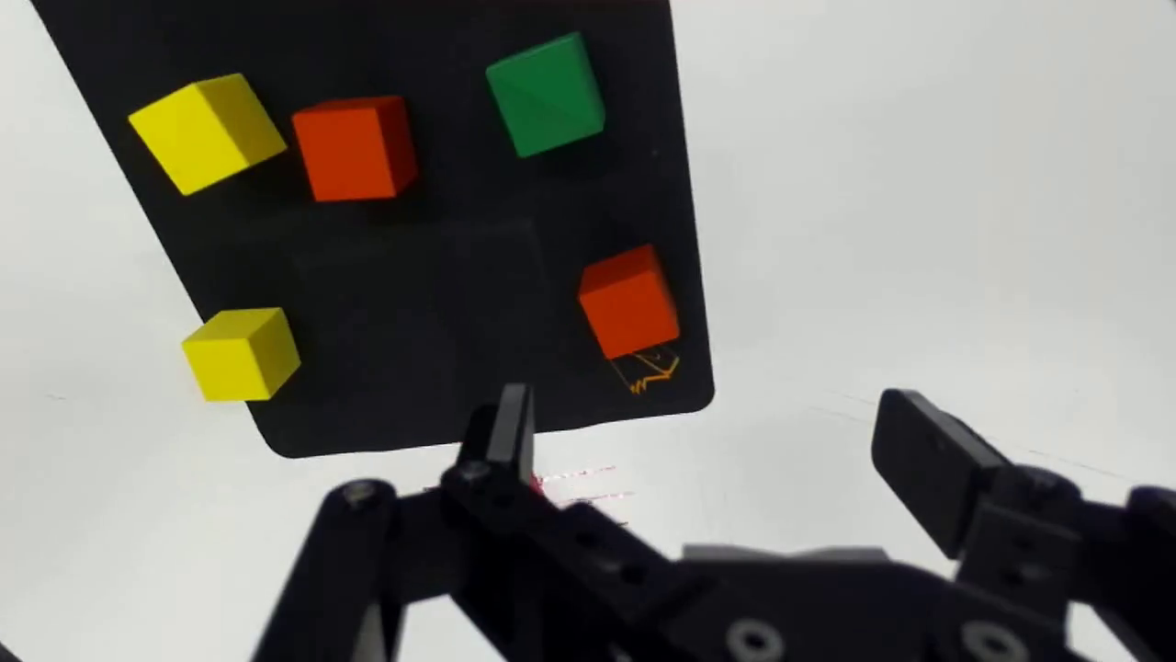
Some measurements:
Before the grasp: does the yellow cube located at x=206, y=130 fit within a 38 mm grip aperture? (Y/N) N
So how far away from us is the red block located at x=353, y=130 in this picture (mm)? approximately 364 mm
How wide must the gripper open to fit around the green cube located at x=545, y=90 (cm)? approximately 5.1 cm
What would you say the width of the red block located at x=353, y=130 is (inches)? approximately 2.4 in
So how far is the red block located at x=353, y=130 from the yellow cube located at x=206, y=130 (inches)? approximately 3.2 in
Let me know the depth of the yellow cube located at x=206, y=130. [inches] approximately 14.5 in
